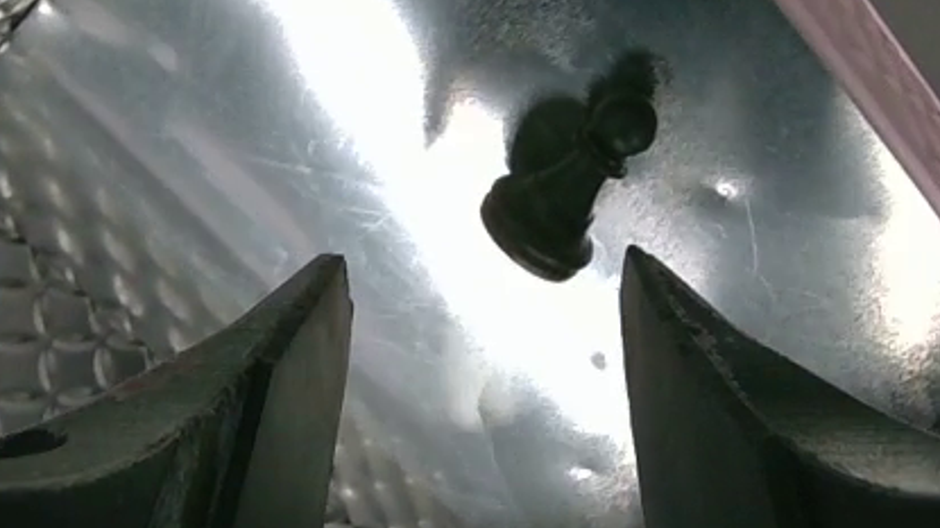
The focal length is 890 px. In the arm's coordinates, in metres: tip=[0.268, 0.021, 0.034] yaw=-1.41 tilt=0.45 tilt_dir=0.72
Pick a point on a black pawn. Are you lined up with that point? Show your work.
Black pawn: at (537, 211)
Where the gripper would land: (492, 258)
Error right in the picture ≈ 0.007 m
Error up in the picture ≈ 0.009 m
Picture right, in the arm's axes = (cos(yaw), sin(yaw)) = (cos(-1.41), sin(-1.41)) = (0.160, -0.987)
Picture up, in the arm's axes = (-sin(yaw), cos(yaw)) = (0.987, 0.160)
Move = error right × picture right + error up × picture up = 0.007 × (0.160, -0.987) + 0.009 × (0.987, 0.160) = (0.010, -0.005) m
New position = tip + move = (0.268, 0.021) + (0.010, -0.005) = (0.278, 0.016) m
Length of the move = √(0.010² + (-0.005)²) = 0.011 m
Lined up (within 0.02 m)? 0.011 < 0.02, so yes
